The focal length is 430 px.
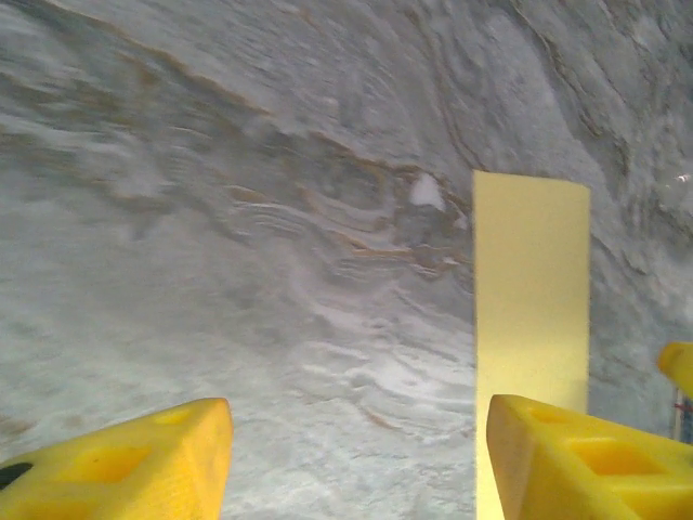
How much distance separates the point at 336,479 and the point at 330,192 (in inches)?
4.91

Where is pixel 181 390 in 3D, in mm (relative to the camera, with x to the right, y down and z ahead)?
(-62, 47, 153)

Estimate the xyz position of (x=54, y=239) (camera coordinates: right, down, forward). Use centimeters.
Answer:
(-9.5, -0.7, 13.5)

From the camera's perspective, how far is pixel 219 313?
0.527 ft

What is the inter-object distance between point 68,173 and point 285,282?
0.084m

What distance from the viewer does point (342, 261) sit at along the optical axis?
0.620 feet

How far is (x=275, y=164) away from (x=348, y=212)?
0.039 m

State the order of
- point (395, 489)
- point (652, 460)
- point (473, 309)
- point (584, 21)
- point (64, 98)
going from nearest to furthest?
point (652, 460) → point (64, 98) → point (395, 489) → point (473, 309) → point (584, 21)

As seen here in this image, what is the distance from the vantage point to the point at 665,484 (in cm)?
5.7

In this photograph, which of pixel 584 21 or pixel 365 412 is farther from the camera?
pixel 584 21

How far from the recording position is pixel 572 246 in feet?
0.915

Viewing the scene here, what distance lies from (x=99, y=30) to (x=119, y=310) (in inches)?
3.78

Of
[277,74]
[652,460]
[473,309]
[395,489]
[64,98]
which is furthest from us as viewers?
[473,309]

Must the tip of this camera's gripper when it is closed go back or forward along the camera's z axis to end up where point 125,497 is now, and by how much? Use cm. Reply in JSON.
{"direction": "back", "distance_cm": 3.7}

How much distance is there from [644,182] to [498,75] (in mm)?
175

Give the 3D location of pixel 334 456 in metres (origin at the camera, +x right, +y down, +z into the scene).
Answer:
(-0.008, 0.084, 0.182)

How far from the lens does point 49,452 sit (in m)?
0.067

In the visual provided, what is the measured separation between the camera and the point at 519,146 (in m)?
0.256

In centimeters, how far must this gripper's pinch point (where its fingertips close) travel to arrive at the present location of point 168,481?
4.1

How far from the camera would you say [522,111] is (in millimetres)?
259

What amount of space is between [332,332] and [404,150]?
0.095 m

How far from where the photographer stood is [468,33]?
23.8cm

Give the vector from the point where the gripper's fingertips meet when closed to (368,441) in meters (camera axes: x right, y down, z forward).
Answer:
(0.006, 0.047, 0.099)

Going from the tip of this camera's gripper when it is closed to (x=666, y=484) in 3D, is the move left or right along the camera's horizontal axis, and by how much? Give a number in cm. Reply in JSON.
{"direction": "right", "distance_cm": 4.1}

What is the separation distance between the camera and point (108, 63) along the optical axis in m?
0.145

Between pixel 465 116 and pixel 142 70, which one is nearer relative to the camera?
pixel 142 70

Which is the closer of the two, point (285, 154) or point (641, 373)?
point (285, 154)
